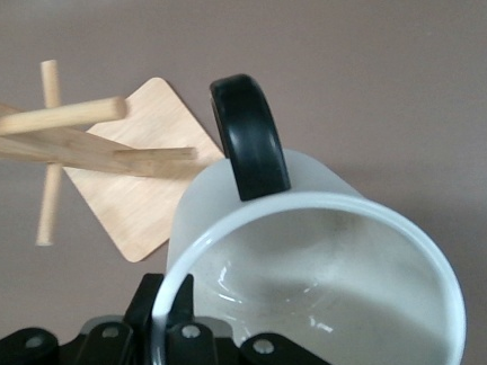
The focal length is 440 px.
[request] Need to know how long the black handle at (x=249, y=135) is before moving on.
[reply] 38 mm
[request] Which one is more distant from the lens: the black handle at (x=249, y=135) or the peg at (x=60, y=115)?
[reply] The peg
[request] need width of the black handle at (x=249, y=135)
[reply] 16 mm
